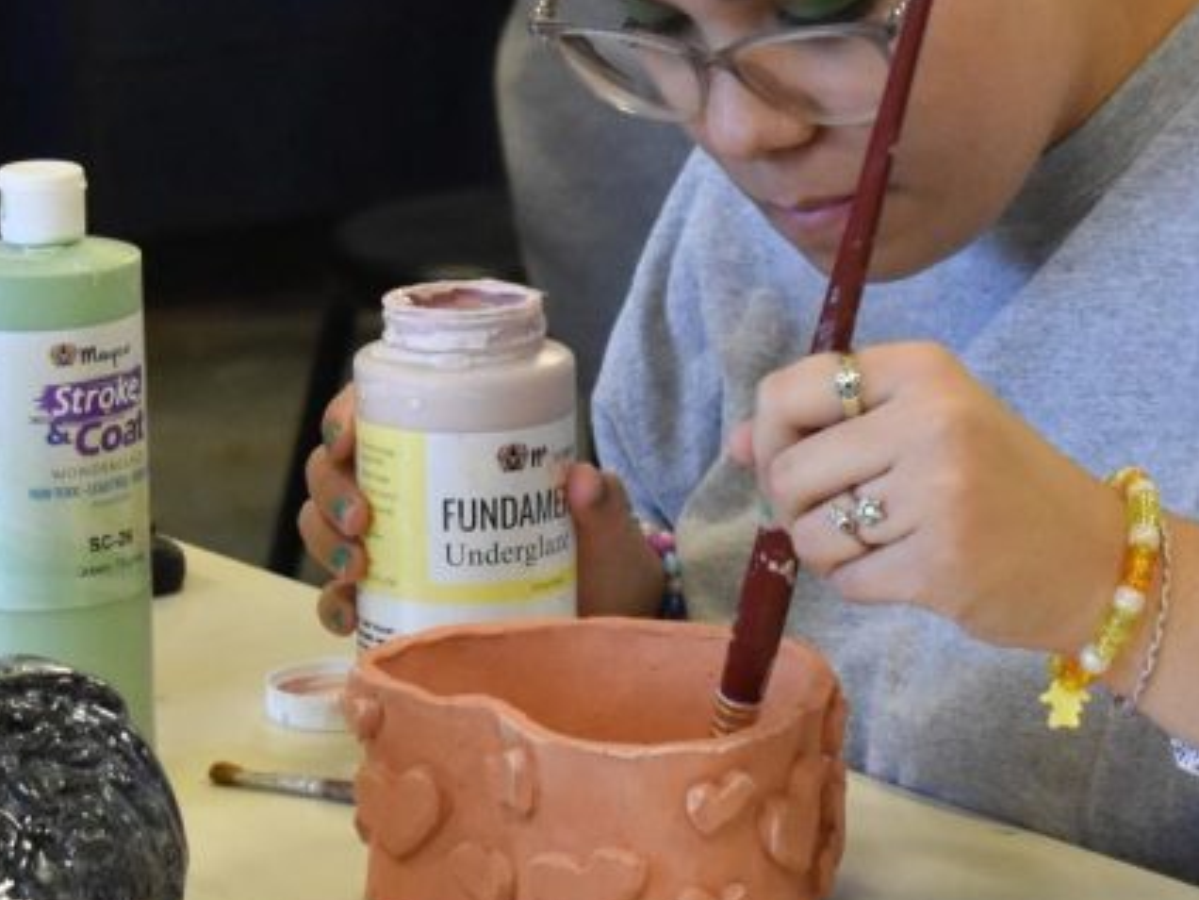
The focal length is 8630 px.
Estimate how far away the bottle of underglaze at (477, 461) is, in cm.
281.7
